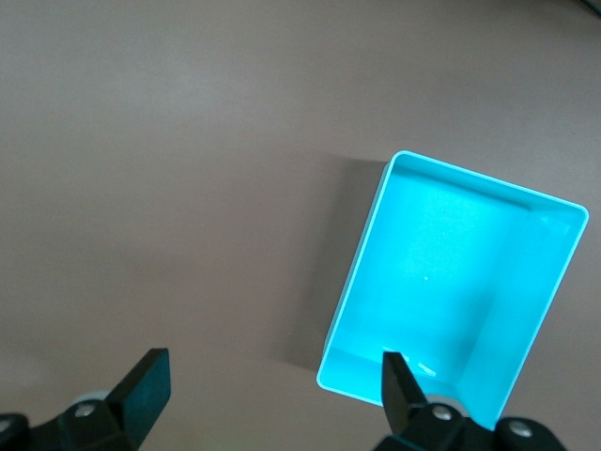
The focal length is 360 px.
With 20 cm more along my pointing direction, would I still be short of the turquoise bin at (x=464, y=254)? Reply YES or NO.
YES
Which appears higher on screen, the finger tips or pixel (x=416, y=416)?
the finger tips
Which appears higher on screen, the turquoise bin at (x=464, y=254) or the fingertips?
the turquoise bin at (x=464, y=254)
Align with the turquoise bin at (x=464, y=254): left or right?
right
